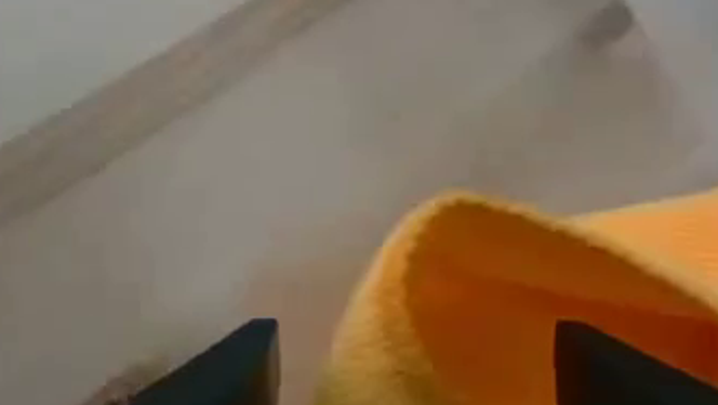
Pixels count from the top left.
### How much farther from the viewer is the point at (528, 133) than the point at (117, 37)?
0.031 meters.

### Is it the point at (275, 72) or the point at (708, 154) that's farther from the camera?
The point at (708, 154).

### Estimate depth: the point at (148, 85).
0.131 meters.

